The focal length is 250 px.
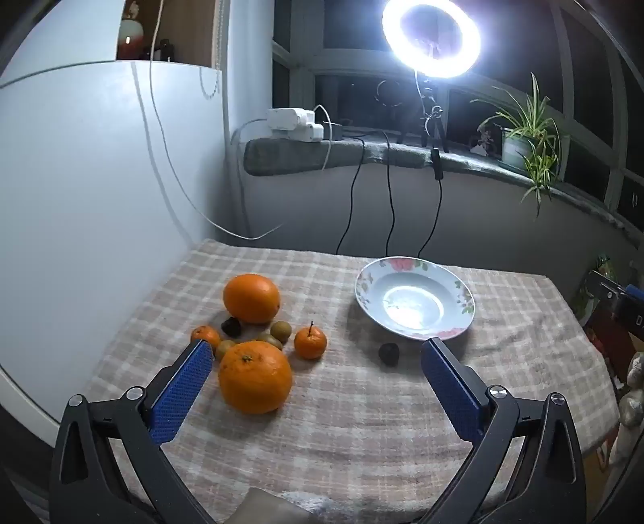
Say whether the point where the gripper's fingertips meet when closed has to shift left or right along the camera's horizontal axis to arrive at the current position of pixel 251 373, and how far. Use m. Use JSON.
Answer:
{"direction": "left", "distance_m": 0.057}

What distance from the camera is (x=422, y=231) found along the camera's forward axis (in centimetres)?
54.8

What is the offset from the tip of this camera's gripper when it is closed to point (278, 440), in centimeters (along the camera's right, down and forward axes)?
(-3.6, 12.5, 5.8)

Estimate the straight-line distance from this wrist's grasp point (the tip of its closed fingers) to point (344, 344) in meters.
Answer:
0.176

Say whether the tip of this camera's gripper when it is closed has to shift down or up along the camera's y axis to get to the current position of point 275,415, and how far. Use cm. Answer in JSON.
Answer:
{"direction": "down", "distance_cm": 11.1}

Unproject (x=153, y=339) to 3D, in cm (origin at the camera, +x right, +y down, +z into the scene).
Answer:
(-22.5, 9.8, 27.5)

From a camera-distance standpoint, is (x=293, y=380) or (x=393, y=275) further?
(x=393, y=275)

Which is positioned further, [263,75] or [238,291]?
[263,75]

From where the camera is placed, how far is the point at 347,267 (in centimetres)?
43.4

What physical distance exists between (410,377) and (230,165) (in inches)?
23.01

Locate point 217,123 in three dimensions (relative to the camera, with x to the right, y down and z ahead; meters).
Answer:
(-0.231, -0.334, 0.468)

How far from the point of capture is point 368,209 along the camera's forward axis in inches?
21.51

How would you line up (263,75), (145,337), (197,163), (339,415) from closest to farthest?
(339,415) → (145,337) → (197,163) → (263,75)

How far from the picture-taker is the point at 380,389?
0.236 m

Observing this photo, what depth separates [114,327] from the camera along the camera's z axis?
0.274 metres

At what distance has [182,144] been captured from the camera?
14.90 inches

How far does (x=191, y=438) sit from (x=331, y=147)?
0.552 metres

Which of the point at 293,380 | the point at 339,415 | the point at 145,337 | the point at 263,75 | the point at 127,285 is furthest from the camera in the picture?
the point at 263,75

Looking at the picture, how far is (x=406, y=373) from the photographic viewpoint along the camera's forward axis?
254 millimetres

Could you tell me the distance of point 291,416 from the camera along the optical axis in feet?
0.695

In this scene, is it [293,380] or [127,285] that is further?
[127,285]

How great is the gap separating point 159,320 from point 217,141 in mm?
414

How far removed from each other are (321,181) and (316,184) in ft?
0.043

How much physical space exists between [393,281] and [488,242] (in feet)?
1.179

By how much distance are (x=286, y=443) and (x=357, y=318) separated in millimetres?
191

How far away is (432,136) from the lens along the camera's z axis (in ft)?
1.467

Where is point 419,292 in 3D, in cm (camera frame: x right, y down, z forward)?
(15.9, 3.8, 36.2)
